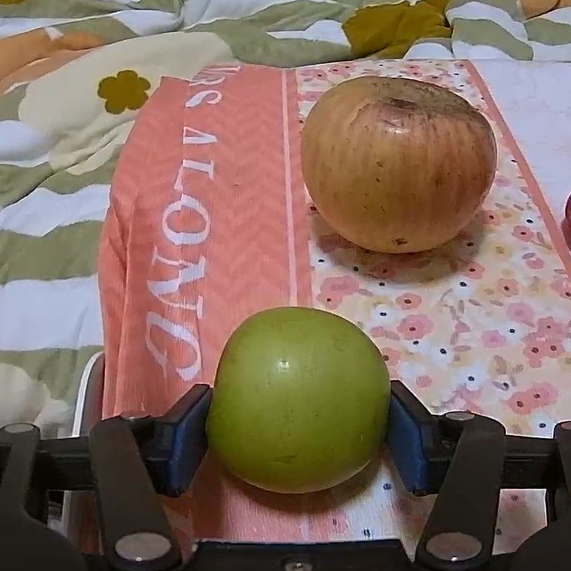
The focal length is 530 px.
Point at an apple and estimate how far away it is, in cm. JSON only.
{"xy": [300, 390], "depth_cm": 11.9}
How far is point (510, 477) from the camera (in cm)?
9.6
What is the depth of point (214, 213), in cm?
22.1
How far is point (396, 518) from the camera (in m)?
0.145
